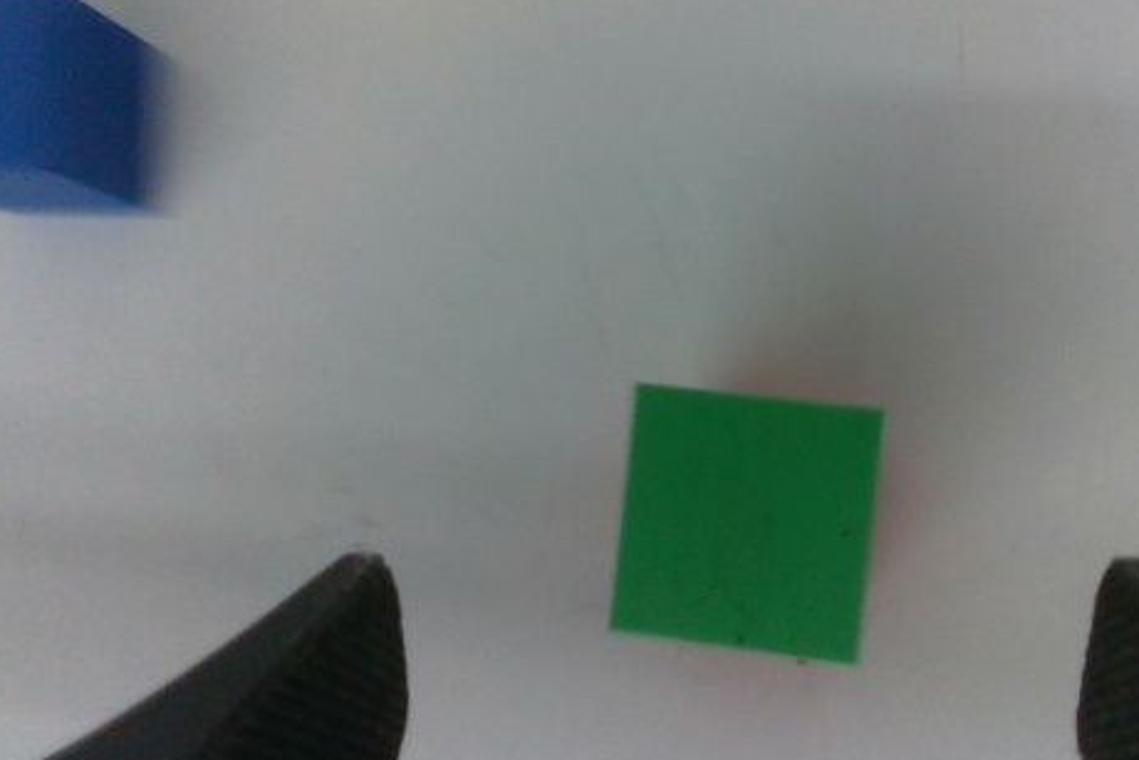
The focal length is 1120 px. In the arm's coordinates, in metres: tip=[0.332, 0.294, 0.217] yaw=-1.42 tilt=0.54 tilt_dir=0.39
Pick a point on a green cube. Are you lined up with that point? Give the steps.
Green cube: at (753, 466)
Going straight down, the gripper lands at: (788, 602)
Gap right in the picture ≈ -0.006 m
Gap up in the picture ≈ 0.026 m
Picture right, in the arm's axes = (cos(yaw), sin(yaw)) = (cos(-1.42), sin(-1.42)) = (0.150, -0.989)
Picture up, in the arm's axes = (-sin(yaw), cos(yaw)) = (0.989, 0.150)
Move = gap right * picture right + gap up * picture up = -0.006 * (0.150, -0.989) + 0.026 * (0.989, 0.150) = (0.025, 0.010) m
Goal = tip + move = (0.332, 0.294) + (0.025, 0.010) = (0.357, 0.304) m
Length of the move = sqrt(0.025^2 + 0.010^2) = 0.027 m
Lined up (within 0.02 m)? 0.027 >= 0.02, so no
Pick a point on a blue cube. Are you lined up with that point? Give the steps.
Blue cube: at (25, 75)
Going straight down, the gripper lands at: (788, 602)
Gap right in the picture ≈ -0.200 m
Gap up in the picture ≈ 0.133 m
Picture right, in the arm's axes = (cos(yaw), sin(yaw)) = (cos(-1.42), sin(-1.42)) = (0.150, -0.989)
Picture up, in the arm's axes = (-sin(yaw), cos(yaw)) = (0.989, 0.150)
Move = gap right * picture right + gap up * picture up = -0.200 * (0.150, -0.989) + 0.133 * (0.989, 0.150) = (0.102, 0.218) m
Goal = tip + move = (0.332, 0.294) + (0.102, 0.218) = (0.434, 0.512) m
Length of the move = sqrt(0.102^2 + 0.218^2) = 0.241 m
Lined up (within 0.02 m)? 0.241 >= 0.02, so no
